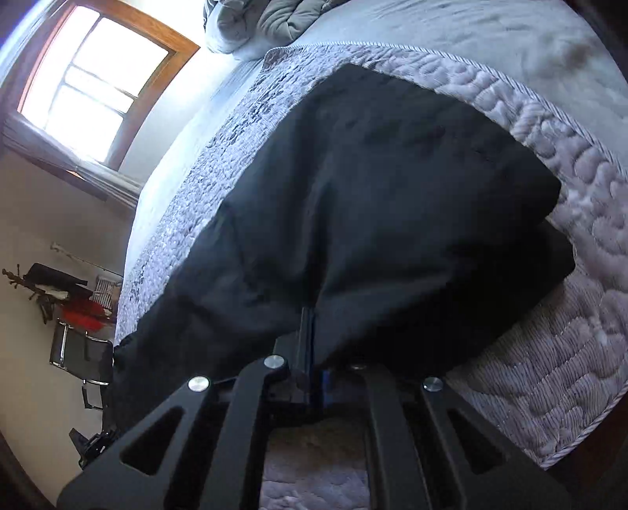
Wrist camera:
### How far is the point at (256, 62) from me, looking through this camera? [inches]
29.9 inches

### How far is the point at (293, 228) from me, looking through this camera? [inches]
6.3 inches

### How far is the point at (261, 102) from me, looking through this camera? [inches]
16.7 inches

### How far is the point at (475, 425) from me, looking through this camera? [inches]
1.6 inches

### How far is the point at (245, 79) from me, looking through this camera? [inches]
28.1 inches

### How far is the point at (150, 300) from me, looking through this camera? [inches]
18.1 inches

